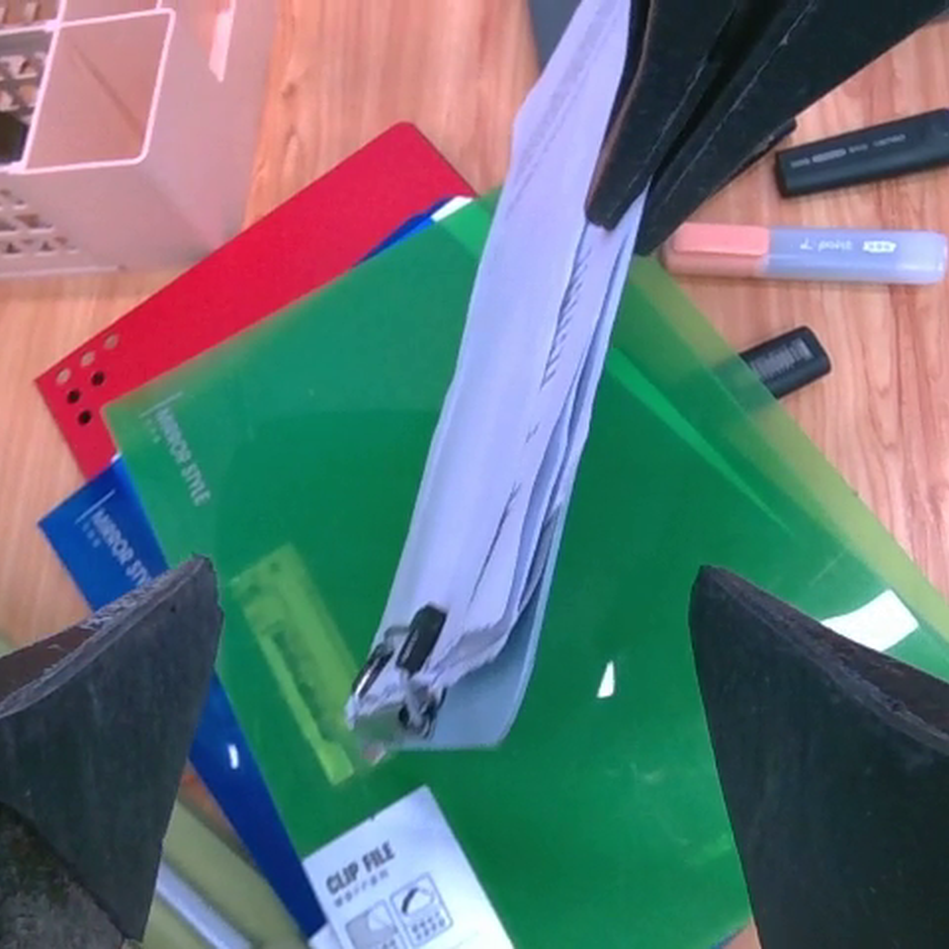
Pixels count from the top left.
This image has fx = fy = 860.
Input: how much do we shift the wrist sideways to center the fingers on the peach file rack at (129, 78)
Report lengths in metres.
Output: 0.17m to the left
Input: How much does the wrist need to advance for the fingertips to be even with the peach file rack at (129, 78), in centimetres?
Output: 35cm
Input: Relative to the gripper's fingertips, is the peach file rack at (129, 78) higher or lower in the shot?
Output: higher
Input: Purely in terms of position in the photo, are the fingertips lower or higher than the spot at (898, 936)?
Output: higher
